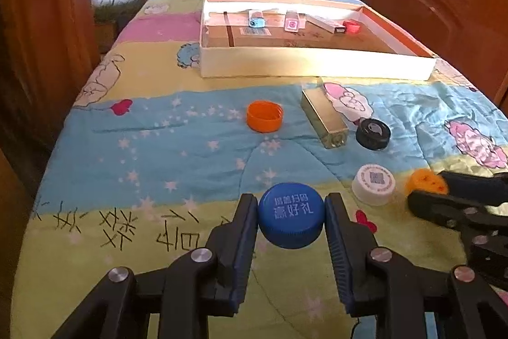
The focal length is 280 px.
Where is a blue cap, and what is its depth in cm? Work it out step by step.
Location: (291, 214)
Edge pixels: (291, 182), (291, 249)
Apparent span = 249 - 182 = 67 px
True span: about 2.9 cm
Depth = focal length * true span / apparent span = 280 * 2.9 / 67 = 12.1 cm
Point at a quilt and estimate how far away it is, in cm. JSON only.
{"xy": [158, 139], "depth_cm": 19.7}
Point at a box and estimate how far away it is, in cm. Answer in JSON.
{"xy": [308, 68], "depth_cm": 29.9}
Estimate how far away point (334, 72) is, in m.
0.310
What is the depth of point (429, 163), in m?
0.223
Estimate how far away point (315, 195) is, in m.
0.119
